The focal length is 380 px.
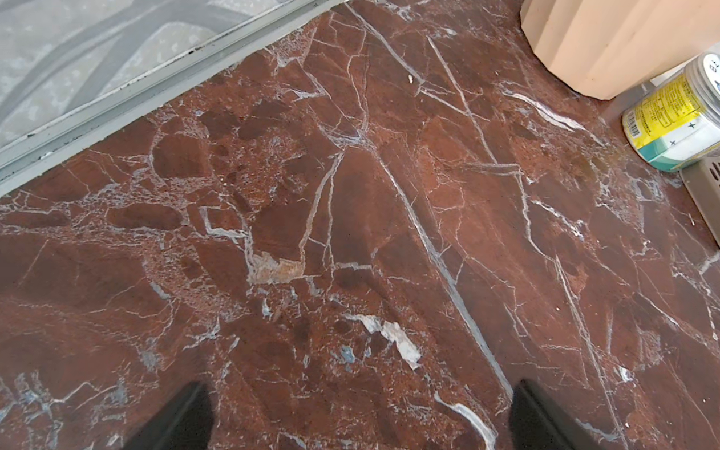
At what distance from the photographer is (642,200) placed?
383mm

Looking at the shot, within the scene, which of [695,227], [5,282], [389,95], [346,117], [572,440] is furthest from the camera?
[695,227]

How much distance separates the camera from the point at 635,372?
307 millimetres

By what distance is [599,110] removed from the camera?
0.414 meters

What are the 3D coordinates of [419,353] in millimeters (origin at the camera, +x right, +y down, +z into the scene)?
(38, 76, 257)

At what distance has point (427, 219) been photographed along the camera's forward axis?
0.295 m

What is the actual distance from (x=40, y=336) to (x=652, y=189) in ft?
1.669

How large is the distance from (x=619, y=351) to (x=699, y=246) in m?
0.172

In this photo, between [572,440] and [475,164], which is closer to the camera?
[572,440]

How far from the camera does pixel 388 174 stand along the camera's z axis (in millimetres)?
297

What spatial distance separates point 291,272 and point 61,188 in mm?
141

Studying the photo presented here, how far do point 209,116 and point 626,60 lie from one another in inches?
14.97

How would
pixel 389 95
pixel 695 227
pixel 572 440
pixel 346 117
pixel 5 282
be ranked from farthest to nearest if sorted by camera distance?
pixel 695 227
pixel 389 95
pixel 346 117
pixel 5 282
pixel 572 440

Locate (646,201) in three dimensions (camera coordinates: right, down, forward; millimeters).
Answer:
(287, -24, 385)

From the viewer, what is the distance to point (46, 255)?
0.209 m

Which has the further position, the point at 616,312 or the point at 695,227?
the point at 695,227

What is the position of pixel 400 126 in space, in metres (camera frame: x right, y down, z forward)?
(0.034, -0.079, 0.318)

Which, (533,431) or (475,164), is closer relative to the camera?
(533,431)

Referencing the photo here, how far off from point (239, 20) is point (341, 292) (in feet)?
0.888

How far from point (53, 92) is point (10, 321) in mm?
154

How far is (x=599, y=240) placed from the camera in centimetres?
34.4

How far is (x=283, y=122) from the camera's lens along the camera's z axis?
0.283 metres

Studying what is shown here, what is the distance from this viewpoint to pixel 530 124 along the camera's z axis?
37.1 centimetres
